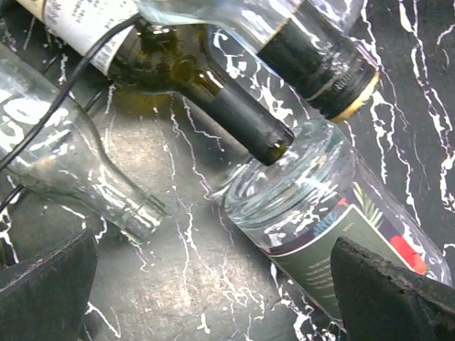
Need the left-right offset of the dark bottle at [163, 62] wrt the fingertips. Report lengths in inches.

left by 1.1 inches

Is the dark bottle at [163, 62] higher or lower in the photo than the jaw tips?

higher

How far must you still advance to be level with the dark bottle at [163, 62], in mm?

123 millimetres

